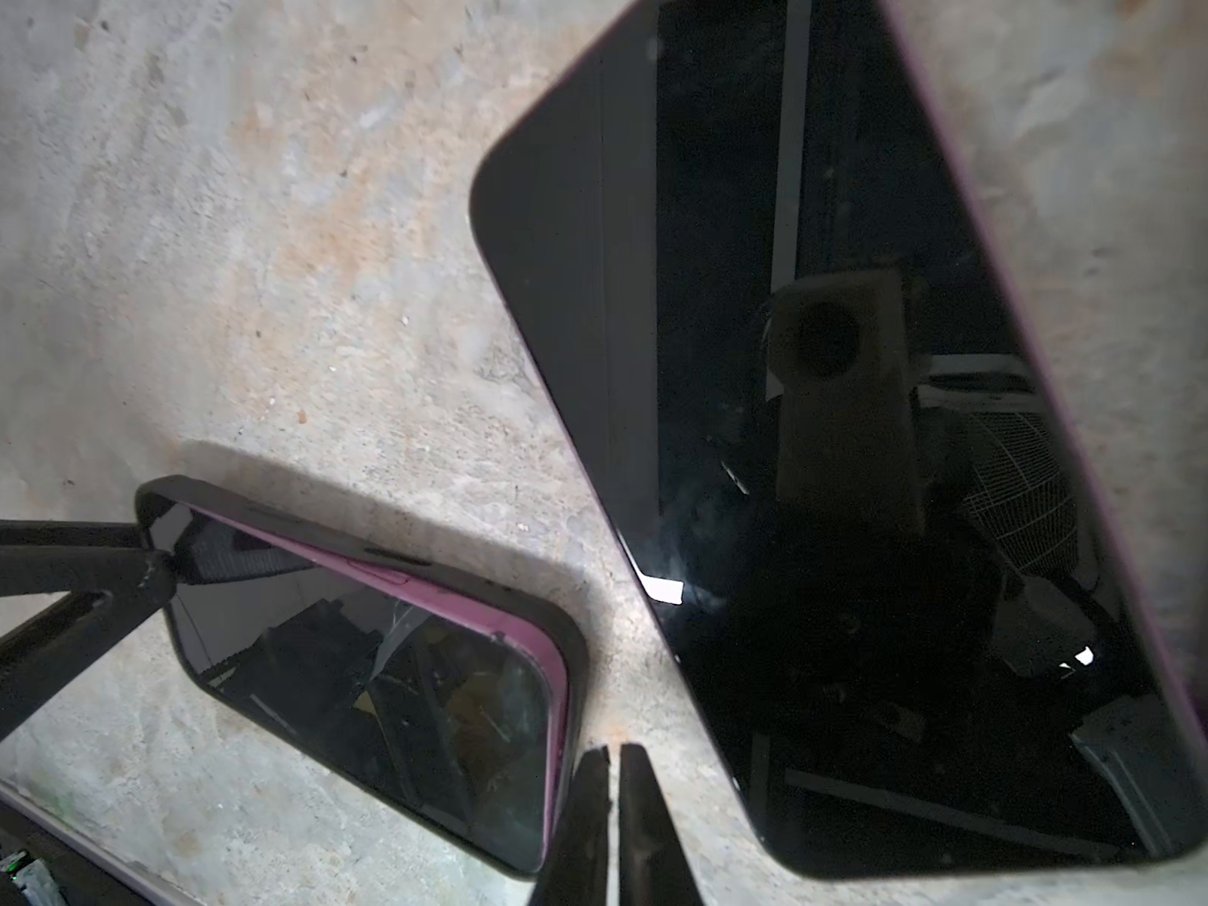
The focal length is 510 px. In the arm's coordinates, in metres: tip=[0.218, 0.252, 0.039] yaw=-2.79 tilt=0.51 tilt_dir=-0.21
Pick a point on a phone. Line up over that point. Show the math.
Phone: pixel (375, 689)
Where the gripper would land: (643, 706)
Gap right in the picture: about -0.073 m
Gap up in the picture: about -0.008 m, ignoring height (the point only appears above the landing spot because of the viewpoint)
Picture right, in the arm's axes = (cos(yaw), sin(yaw)) = (cos(-2.79), sin(-2.79)) = (-0.939, -0.344)
Picture up, in the arm's axes = (-sin(yaw), cos(yaw)) = (0.344, -0.939)
Move = gap right * picture right + gap up * picture up = -0.073 * (-0.939, -0.344) + (-0.008) * (0.344, -0.939) = (0.066, 0.033) m
Target = tip + move = (0.218, 0.252) + (0.066, 0.033) = (0.284, 0.285) m
Length of the move = sqrt(0.066^2 + 0.033^2) = 0.074 m
Lined up to begin with (within 0.02 m)? 0.074 >= 0.02, so no
